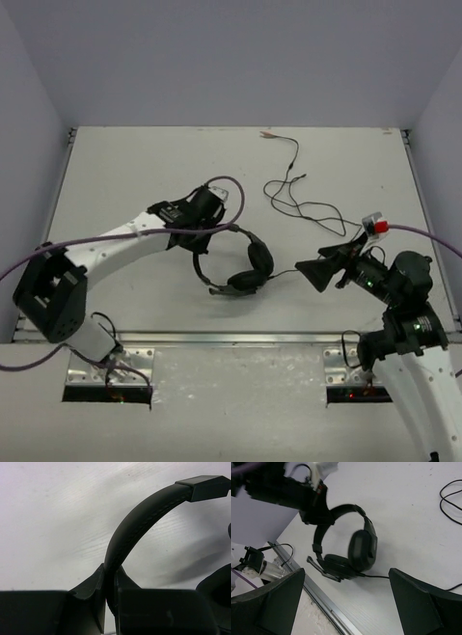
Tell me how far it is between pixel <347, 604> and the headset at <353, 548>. 17.5 centimetres
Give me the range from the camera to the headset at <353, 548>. 27.9 centimetres
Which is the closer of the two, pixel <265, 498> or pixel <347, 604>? Pixel <265, 498>
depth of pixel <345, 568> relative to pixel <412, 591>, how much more 20.3 centimetres
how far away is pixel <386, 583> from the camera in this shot 34.5 centimetres
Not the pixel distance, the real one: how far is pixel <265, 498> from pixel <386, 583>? 31.7 centimetres
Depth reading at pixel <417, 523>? 38.0 centimetres
